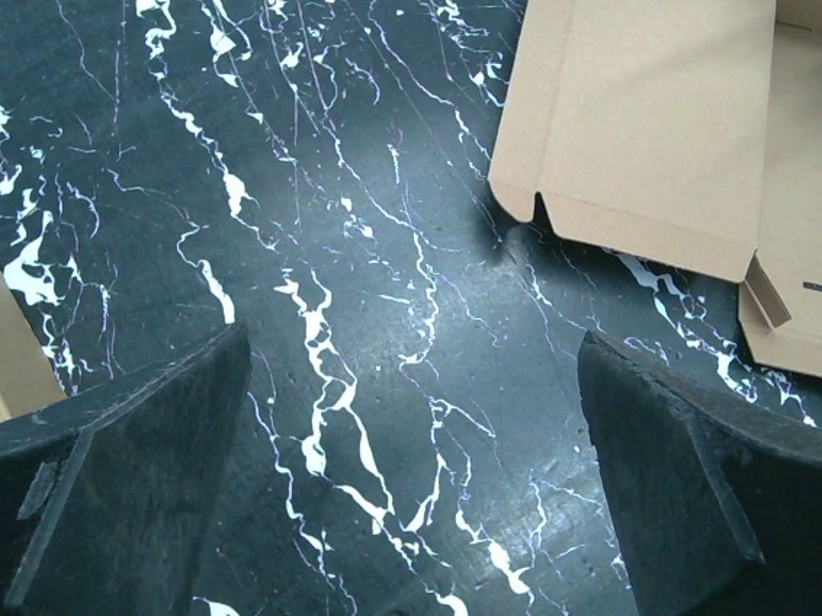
Which way in the image, up or down, should the robot move the small black strip at (808, 285) to put it at the box at (697, 122)? up
Should the gripper move to the right or to the left in order to pull away from the box at (697, 122)? left
gripper moves left: farther from the small black strip at (808, 285)? (yes/no) yes
